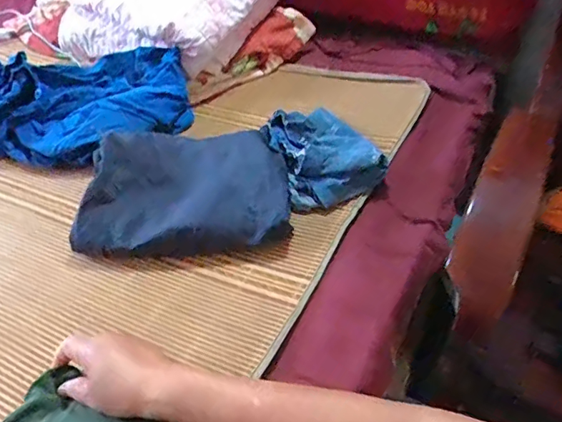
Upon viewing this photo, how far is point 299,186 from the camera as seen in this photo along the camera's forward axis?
70.6 centimetres

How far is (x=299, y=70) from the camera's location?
1.037m

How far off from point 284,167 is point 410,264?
0.758ft

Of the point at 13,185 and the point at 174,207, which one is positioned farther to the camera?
the point at 13,185

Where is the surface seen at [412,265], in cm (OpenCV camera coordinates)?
(17.7, 7.4, 67.2)

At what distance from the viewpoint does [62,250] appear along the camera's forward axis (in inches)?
26.92

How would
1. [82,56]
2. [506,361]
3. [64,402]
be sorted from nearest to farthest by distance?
[64,402] → [506,361] → [82,56]

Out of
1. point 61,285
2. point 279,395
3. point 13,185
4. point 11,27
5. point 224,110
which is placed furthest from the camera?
point 11,27

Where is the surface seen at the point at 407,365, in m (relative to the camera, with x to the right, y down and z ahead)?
(0.191, 0.235, 0.754)

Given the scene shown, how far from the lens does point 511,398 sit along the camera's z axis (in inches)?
28.88

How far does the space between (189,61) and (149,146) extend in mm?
278

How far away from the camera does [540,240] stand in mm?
815

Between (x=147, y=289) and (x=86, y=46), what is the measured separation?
668 millimetres

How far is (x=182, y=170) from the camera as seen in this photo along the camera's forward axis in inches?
28.94

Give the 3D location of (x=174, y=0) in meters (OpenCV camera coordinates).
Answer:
(-0.200, -0.398, 0.939)

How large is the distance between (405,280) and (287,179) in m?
0.218

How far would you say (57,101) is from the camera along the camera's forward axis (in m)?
0.892

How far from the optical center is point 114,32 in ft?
3.331

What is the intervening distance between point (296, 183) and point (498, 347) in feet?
1.254

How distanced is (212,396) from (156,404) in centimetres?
5.1

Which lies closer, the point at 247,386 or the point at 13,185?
the point at 247,386

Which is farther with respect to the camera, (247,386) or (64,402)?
(64,402)

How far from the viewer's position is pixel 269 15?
3.701ft
